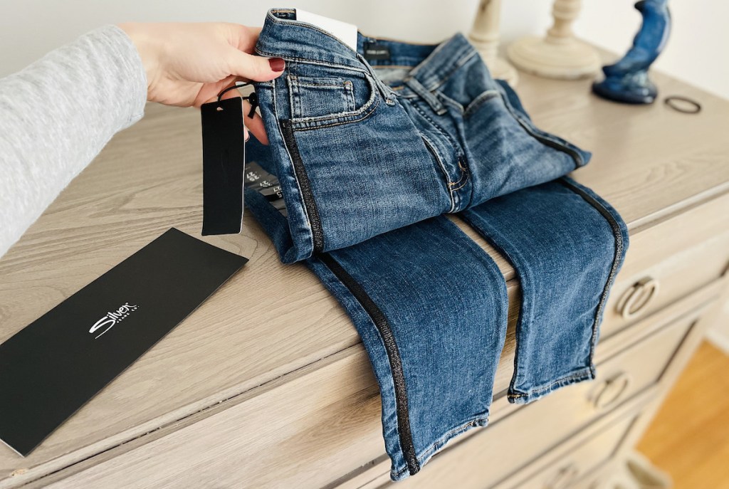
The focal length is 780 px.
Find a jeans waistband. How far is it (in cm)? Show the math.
Pixel: (341, 55)
Opposite edges: (260, 35), (475, 55)
Size in pixels = √((475 − 260)² + (55 − 35)²) = 216 px
Physical size ≈ 23.0 cm
Distance = focal length × physical size ÷ size in pixels = 780 × 23.0 ÷ 216 = 83.1 cm
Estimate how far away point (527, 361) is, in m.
0.88
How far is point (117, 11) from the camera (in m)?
1.03
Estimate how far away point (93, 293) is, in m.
0.76
